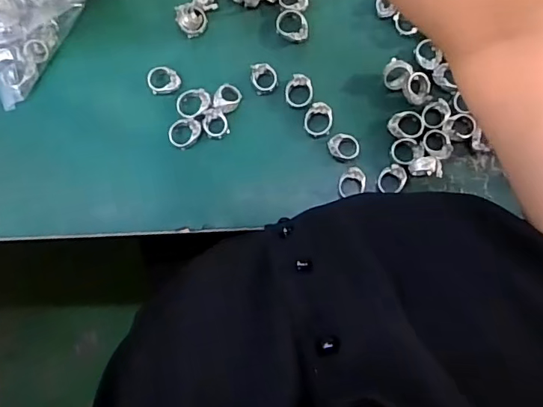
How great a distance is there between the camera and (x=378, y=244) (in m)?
0.26

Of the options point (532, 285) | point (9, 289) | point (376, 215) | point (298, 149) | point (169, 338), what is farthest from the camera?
point (9, 289)

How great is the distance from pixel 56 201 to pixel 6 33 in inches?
6.66

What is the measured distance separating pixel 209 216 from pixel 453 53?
0.26m

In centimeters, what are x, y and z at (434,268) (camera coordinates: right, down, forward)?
(8.2, 3.3, 23.5)

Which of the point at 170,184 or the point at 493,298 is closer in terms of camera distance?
the point at 493,298

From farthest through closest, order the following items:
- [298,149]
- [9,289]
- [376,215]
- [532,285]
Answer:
[9,289] → [298,149] → [376,215] → [532,285]

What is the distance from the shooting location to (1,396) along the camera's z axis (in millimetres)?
1163

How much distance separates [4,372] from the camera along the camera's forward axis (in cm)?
116.5

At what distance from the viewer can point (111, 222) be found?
1.445 feet

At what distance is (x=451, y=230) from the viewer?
254mm

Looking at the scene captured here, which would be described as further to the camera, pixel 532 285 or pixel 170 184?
pixel 170 184

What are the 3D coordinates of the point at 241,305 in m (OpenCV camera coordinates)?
(-0.017, 0.056, 0.255)

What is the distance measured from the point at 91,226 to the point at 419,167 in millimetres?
304

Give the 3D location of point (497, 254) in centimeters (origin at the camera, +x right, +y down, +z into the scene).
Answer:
(10.9, 2.4, 22.5)

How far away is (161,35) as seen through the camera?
0.46 metres

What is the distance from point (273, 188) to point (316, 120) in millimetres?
75

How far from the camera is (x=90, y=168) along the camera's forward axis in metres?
0.45

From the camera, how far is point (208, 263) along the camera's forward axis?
0.982 ft

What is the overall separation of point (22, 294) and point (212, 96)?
99.1 centimetres

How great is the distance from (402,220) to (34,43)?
39.2 centimetres

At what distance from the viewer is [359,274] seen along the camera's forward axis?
24.1 cm

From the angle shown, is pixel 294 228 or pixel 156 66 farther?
pixel 156 66
